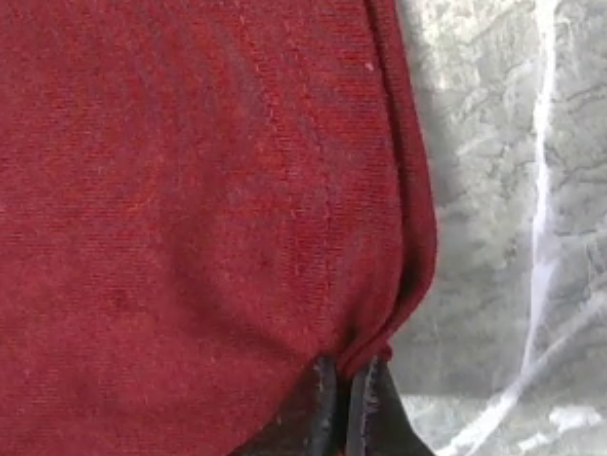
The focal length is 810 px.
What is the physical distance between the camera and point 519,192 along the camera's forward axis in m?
0.131

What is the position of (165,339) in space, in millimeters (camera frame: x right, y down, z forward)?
(-25, 21, 151)

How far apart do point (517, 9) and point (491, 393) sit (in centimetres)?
6.8

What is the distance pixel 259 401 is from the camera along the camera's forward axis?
0.151 metres

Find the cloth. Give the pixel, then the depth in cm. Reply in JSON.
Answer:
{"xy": [13, 97], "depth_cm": 14.3}

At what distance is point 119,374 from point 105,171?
0.131ft

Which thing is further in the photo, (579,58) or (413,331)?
(413,331)

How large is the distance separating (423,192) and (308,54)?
0.093 ft

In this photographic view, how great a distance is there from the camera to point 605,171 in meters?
0.127

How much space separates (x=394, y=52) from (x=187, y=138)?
0.037 meters

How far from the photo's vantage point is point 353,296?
138 mm

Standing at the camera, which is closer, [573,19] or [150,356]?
[573,19]

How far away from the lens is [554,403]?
0.471 ft

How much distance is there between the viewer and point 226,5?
0.128m

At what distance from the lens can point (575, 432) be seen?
14.5 centimetres

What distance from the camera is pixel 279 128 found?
0.132 m

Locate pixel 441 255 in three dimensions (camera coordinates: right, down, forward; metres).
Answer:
(0.024, 0.005, 0.139)
